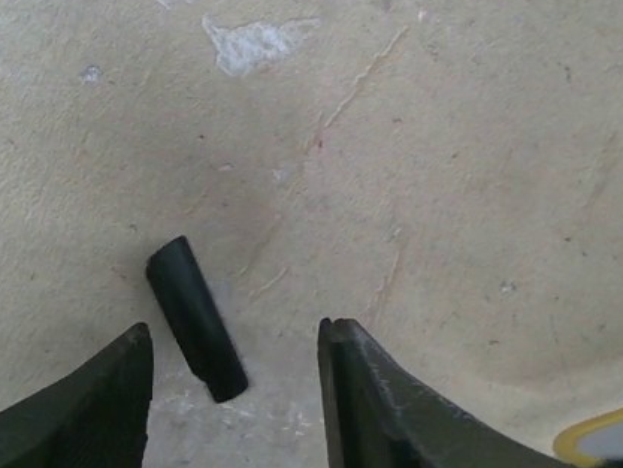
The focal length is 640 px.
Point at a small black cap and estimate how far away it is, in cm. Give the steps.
Location: (172, 271)
Edges: (174, 331), (217, 312)
Size in the image = √((217 - 174)² + (331 - 312)²) = 47 px
True size ≈ 1.2 cm
Depth = focal length × true size / size in the image = 640 × 1.2 / 47 = 16.3 cm
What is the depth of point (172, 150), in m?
0.16
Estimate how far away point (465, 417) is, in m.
0.09
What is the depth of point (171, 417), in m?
0.17
